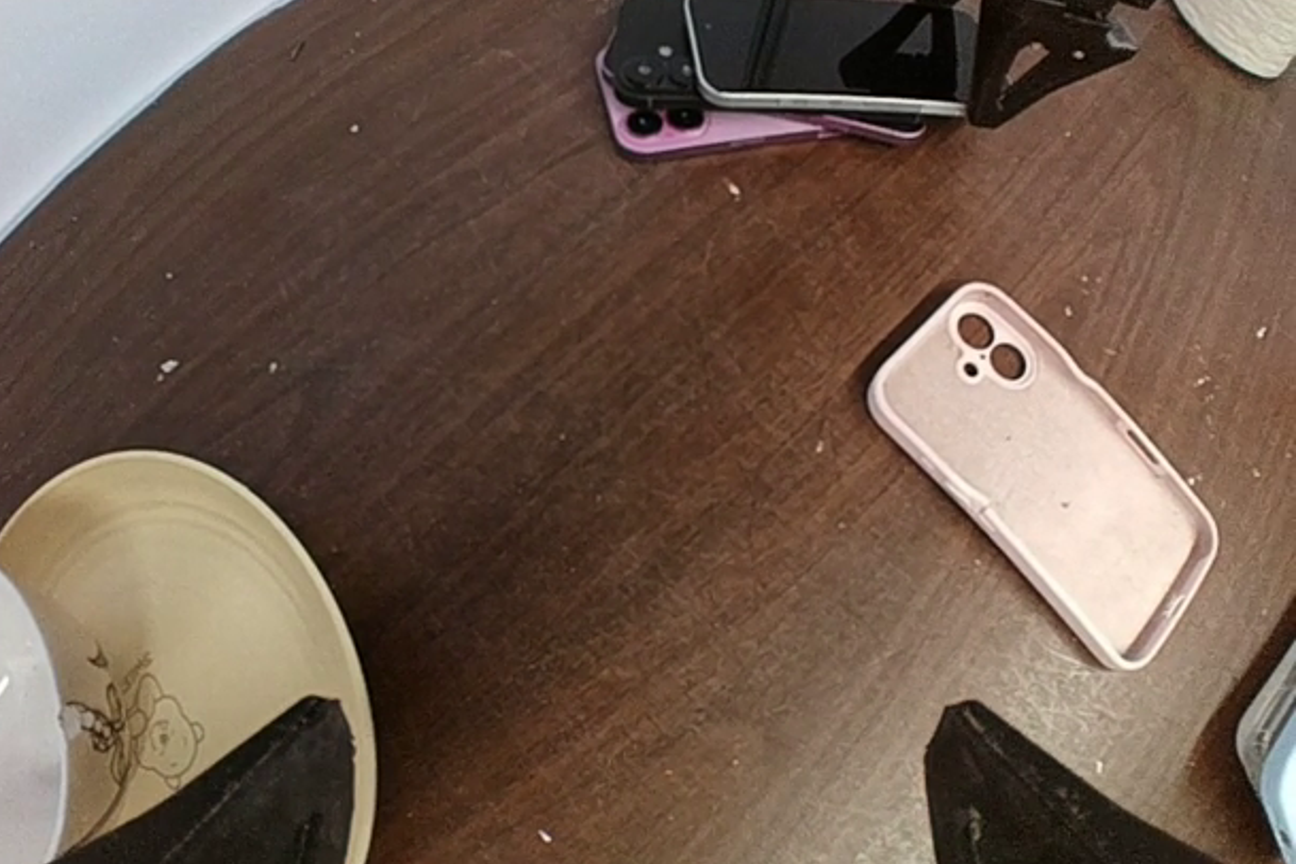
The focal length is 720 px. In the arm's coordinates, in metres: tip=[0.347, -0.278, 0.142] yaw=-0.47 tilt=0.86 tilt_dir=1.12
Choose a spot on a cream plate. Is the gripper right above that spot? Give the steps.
Cream plate: at (211, 613)
Where the gripper would land: (652, 717)
Gap right in the picture ≈ -0.157 m
Gap up in the picture ≈ 0.024 m
Picture right, in the arm's axes = (cos(yaw), sin(yaw)) = (cos(-0.47), sin(-0.47)) = (0.892, -0.453)
Picture up, in the arm's axes = (-sin(yaw), cos(yaw)) = (0.453, 0.892)
Move = gap right × picture right + gap up × picture up = -0.157 × (0.892, -0.453) + 0.024 × (0.453, 0.892) = (-0.129, 0.093) m
New position = tip + move = (0.347, -0.278) + (-0.129, 0.093) = (0.218, -0.185) m
Distance to move = √((-0.129)² + 0.093²) = 0.159 m
Lined up (within 0.02 m)? 0.159 ≥ 0.02, so no
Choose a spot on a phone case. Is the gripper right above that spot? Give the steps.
Phone case: at (982, 396)
Where the gripper would land: (652, 717)
Gap right in the picture ≈ 0.125 m
Gap up in the picture ≈ 0.108 m
Picture right, in the arm's axes = (cos(yaw), sin(yaw)) = (cos(-0.47), sin(-0.47)) = (0.892, -0.453)
Picture up, in the arm's axes = (-sin(yaw), cos(yaw)) = (0.453, 0.892)
Move = gap right × picture right + gap up × picture up = 0.125 × (0.892, -0.453) + 0.108 × (0.453, 0.892) = (0.160, 0.040) m
New position = tip + move = (0.347, -0.278) + (0.160, 0.040) = (0.507, -0.238) m
Distance to move = √(0.160² + 0.040²) = 0.165 m
Lined up (within 0.02 m)? 0.165 ≥ 0.02, so no
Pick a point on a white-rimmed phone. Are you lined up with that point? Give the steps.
White-rimmed phone: at (769, 50)
Where the gripper would land: (652, 717)
Gap right in the picture ≈ 0.051 m
Gap up in the picture ≈ 0.249 m
Picture right, in the arm's axes = (cos(yaw), sin(yaw)) = (cos(-0.47), sin(-0.47)) = (0.892, -0.453)
Picture up, in the arm's axes = (-sin(yaw), cos(yaw)) = (0.453, 0.892)
Move = gap right × picture right + gap up × picture up = 0.051 × (0.892, -0.453) + 0.249 × (0.453, 0.892) = (0.158, 0.199) m
New position = tip + move = (0.347, -0.278) + (0.158, 0.199) = (0.505, -0.079) m
Distance to move = √(0.158² + 0.199²) = 0.254 m
Lined up (within 0.02 m)? 0.254 ≥ 0.02, so no
